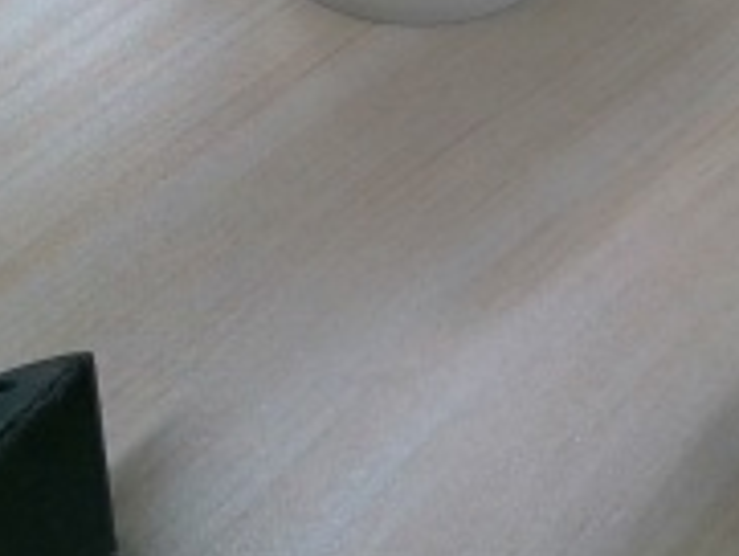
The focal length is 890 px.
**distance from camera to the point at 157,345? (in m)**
0.116

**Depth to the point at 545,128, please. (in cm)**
13.4

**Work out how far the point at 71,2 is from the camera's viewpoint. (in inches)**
6.1

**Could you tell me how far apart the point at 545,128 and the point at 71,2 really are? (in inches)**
3.2

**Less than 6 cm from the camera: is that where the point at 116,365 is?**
no

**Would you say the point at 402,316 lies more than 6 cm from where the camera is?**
yes

